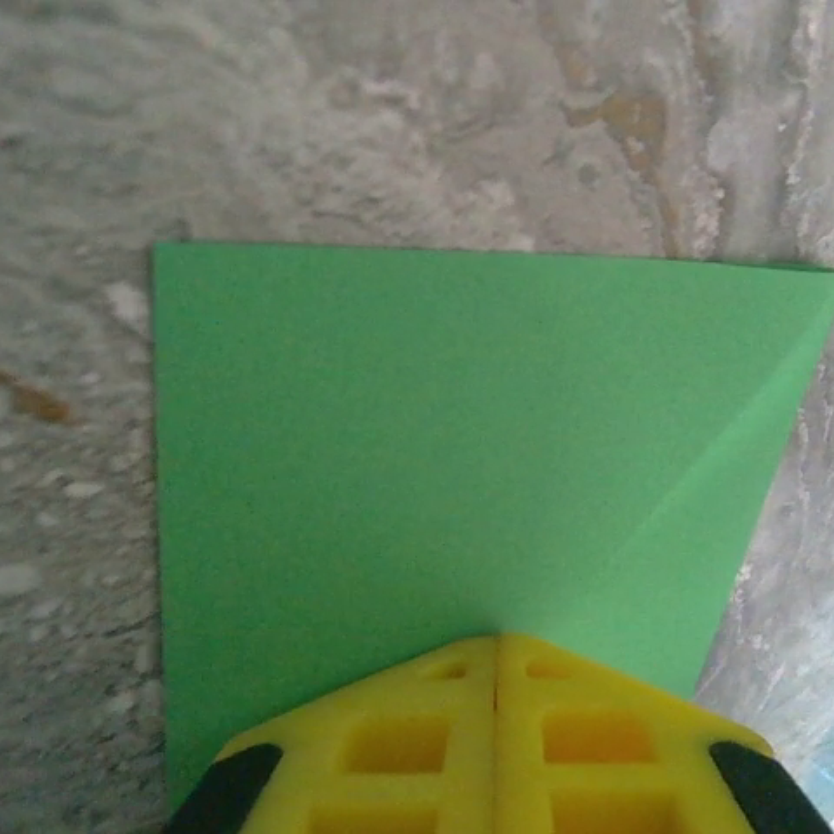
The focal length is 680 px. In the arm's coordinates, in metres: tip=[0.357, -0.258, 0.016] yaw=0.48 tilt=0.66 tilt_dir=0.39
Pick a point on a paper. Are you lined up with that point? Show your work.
Paper: pixel (473, 436)
Spot straight below the gripper: (487, 670)
Error right in the picture ≈ -0.003 m
Error up in the picture ≈ 0.040 m
Picture right, in the arm's axes = (cos(yaw), sin(yaw)) = (cos(0.48), sin(0.48)) = (0.887, 0.462)
Picture up, in the arm's axes = (-sin(yaw), cos(yaw)) = (-0.462, 0.887)
Move = error right * picture right + error up * picture up = -0.003 * (0.887, 0.462) + 0.040 * (-0.462, 0.887) = (-0.021, 0.034) m
Goal = tip + move = (0.357, -0.258) + (-0.021, 0.034) = (0.336, -0.224) m
Distance to move = sqrt((-0.021)^2 + 0.034^2) = 0.040 m
Lined up (within 0.02 m)? 0.040 >= 0.02, so no
